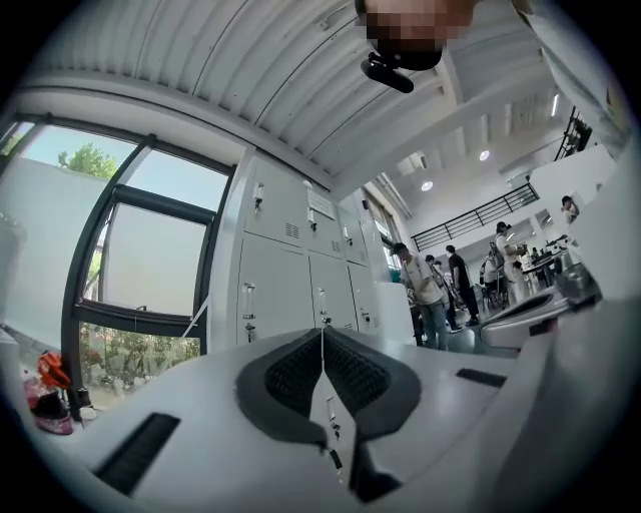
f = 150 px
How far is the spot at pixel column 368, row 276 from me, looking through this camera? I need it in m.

0.964 m.

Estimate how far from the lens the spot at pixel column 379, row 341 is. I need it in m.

0.077 m.

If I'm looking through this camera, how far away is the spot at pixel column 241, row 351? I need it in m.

0.068 m.

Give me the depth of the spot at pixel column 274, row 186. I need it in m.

0.649 m.

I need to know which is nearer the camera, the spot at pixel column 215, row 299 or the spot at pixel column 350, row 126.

The spot at pixel column 215, row 299.

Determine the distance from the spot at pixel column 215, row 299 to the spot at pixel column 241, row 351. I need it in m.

0.604 m.

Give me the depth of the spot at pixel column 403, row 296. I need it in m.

1.198 m.

